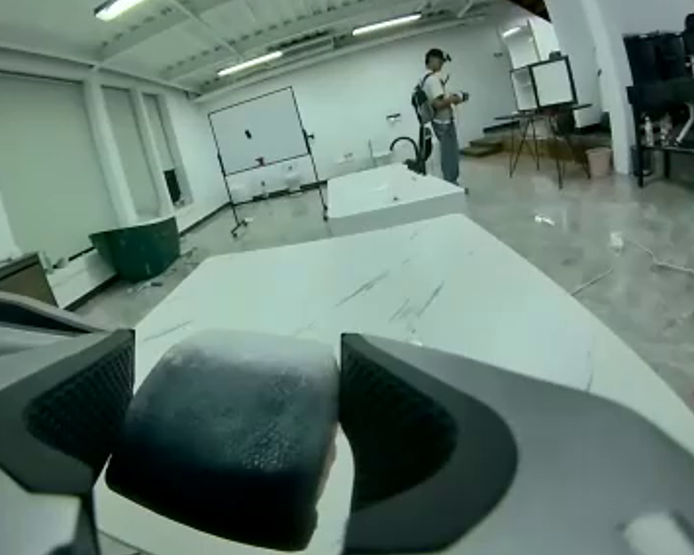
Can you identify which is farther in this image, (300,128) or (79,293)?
(300,128)

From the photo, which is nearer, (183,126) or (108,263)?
(108,263)

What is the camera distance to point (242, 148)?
3466 mm

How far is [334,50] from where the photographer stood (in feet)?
13.375

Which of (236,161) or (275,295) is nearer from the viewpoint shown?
(275,295)

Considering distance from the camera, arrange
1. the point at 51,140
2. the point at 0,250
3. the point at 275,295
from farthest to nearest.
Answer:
the point at 51,140
the point at 0,250
the point at 275,295

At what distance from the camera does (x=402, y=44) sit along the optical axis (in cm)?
427.7

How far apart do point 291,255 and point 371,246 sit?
0.198m

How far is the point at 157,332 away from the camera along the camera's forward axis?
0.477 metres

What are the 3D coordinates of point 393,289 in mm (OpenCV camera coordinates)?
(78, 21, 537)

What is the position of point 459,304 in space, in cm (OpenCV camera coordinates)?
(16.3, 4.3, 45.9)

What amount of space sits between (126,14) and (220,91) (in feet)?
6.964

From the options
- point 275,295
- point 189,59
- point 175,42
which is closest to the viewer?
point 275,295

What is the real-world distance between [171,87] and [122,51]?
5.124ft

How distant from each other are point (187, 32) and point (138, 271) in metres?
3.207

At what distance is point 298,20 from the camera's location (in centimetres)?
346.7

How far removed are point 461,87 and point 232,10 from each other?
4.230m

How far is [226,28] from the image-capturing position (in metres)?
2.910

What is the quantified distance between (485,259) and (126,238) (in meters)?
3.144

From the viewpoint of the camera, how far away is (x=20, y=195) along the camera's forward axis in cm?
161.2

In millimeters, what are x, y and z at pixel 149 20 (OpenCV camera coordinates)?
(-2058, -2878, 1996)

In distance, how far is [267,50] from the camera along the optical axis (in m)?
3.757

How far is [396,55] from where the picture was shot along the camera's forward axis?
4.358 m
